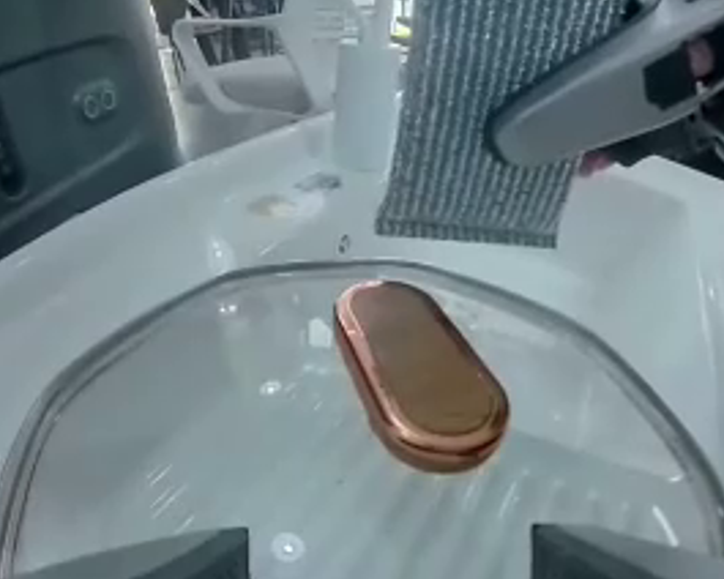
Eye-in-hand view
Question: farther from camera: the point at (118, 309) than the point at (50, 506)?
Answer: yes

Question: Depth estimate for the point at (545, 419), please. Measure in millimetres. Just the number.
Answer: 207

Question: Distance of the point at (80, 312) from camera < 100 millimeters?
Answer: no

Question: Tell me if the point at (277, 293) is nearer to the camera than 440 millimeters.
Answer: yes

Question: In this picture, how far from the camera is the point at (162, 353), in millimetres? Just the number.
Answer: 216

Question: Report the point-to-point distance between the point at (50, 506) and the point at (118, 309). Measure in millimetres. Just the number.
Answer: 115

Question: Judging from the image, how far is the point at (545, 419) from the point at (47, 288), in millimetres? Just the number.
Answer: 306

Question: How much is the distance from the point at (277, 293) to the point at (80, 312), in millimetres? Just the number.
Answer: 118

